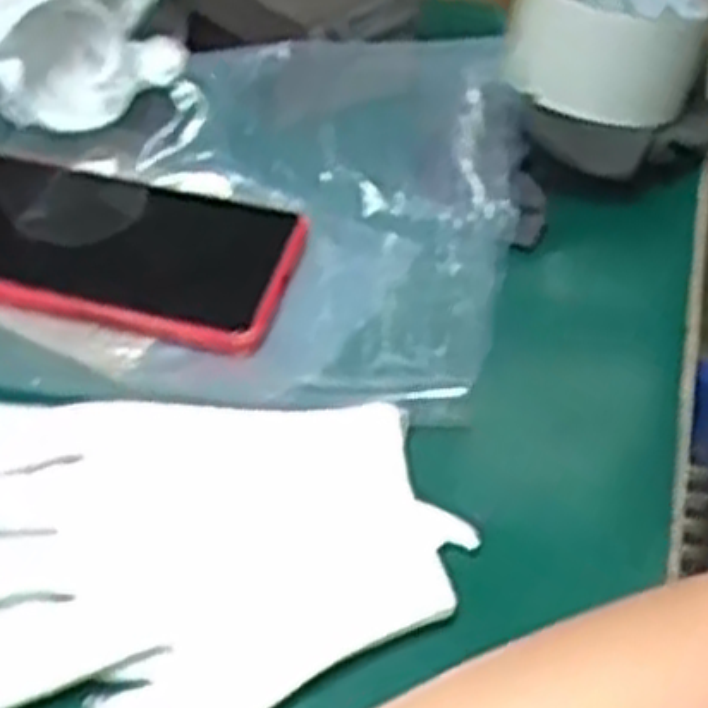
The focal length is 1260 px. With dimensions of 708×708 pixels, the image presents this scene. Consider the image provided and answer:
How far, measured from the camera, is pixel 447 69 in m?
0.51

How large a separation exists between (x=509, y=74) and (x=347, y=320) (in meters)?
0.13

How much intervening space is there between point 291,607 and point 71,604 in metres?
0.07

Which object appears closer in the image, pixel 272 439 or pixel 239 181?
pixel 272 439

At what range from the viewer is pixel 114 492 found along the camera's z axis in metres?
0.39

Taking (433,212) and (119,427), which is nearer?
(119,427)

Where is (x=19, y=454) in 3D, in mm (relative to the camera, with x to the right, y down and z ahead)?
(-110, 33, 409)

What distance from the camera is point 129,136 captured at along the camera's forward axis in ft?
1.77

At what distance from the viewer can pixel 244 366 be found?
0.46 m

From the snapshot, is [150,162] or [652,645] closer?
[652,645]

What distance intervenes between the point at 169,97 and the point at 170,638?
0.827ft

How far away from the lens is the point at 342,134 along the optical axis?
51.9 centimetres

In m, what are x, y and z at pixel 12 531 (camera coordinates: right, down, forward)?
(-0.107, 0.056, 0.389)

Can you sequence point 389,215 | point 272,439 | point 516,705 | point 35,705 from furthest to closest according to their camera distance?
point 389,215 → point 272,439 → point 35,705 → point 516,705

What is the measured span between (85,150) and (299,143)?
0.313ft

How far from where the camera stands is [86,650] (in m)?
0.36

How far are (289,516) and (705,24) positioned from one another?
276 mm

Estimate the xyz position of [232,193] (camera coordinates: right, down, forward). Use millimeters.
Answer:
(-51, -67, 532)

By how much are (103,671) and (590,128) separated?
29.6 centimetres

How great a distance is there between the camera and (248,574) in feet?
1.24

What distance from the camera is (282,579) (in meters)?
0.38

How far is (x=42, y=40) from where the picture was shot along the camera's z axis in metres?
0.53

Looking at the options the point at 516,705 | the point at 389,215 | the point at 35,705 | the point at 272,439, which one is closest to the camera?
the point at 516,705
